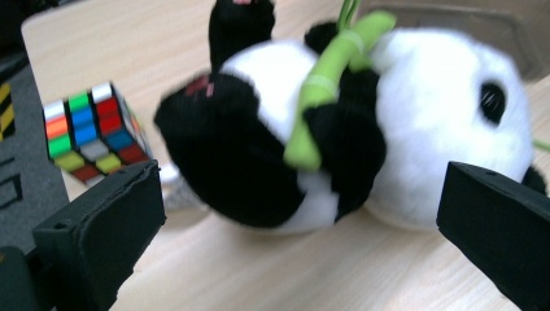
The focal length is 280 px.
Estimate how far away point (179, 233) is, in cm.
22.5
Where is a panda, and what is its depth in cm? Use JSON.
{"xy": [223, 118], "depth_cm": 11.5}
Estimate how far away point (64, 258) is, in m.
0.055
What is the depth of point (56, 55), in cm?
34.5
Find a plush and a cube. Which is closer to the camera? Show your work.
Plush: at (427, 109), depth ≈ 13.9 cm
Cube: at (96, 139), depth ≈ 20.1 cm
Comparison: 13.9 < 20.1
Closer: plush
